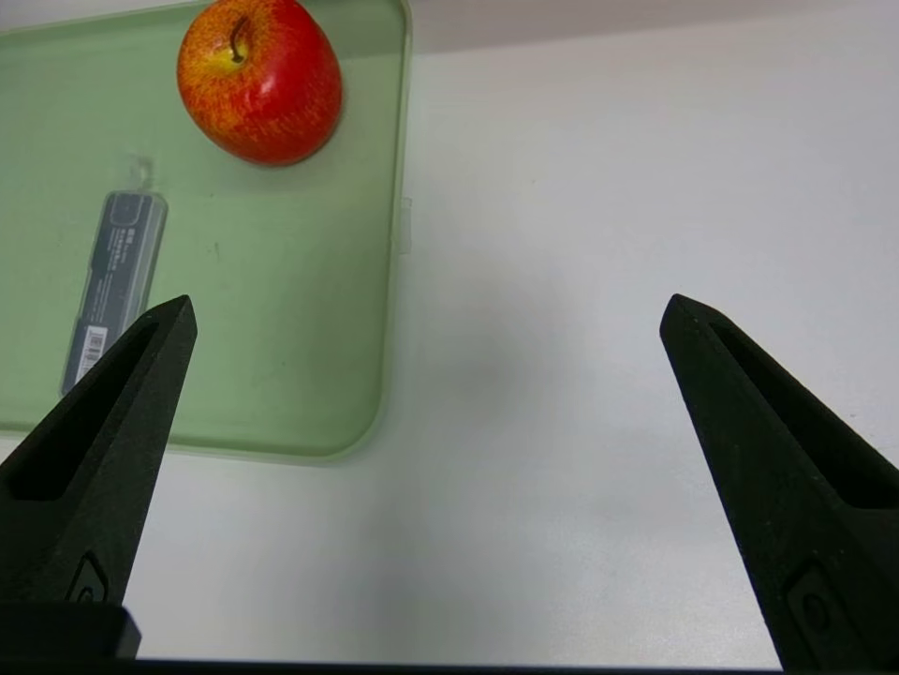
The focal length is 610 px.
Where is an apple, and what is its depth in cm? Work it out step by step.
Position in the image: (258, 67)
Edge pixels: (178, 82), (341, 82)
Apparent span = 341 − 178 = 163 px
Actual span ≈ 7.9 cm
Distance = focal length × actual span / apparent span = 610 × 7.9 / 163 = 29.6 cm
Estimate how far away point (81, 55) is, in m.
0.404
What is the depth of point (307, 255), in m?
0.331
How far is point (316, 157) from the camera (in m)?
0.341
